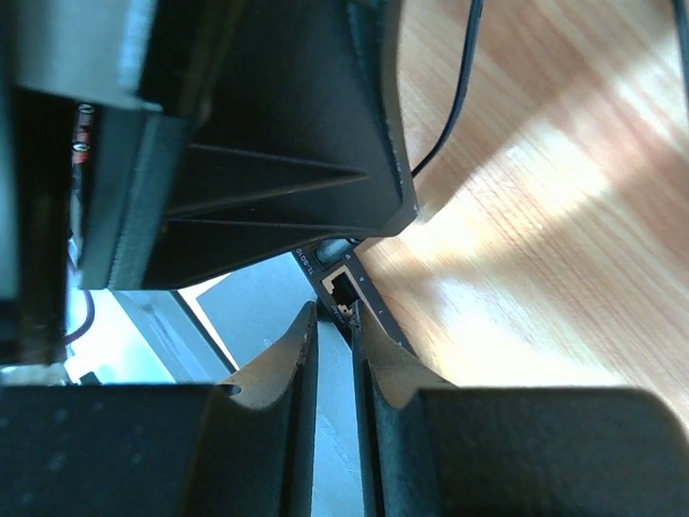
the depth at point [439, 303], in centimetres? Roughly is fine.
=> about 14 centimeters
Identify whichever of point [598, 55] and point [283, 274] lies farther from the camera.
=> point [283, 274]
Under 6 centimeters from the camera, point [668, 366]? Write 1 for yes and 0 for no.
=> 0
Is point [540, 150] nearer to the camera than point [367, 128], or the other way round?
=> point [367, 128]
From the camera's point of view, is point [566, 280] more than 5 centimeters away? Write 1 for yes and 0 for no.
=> 1
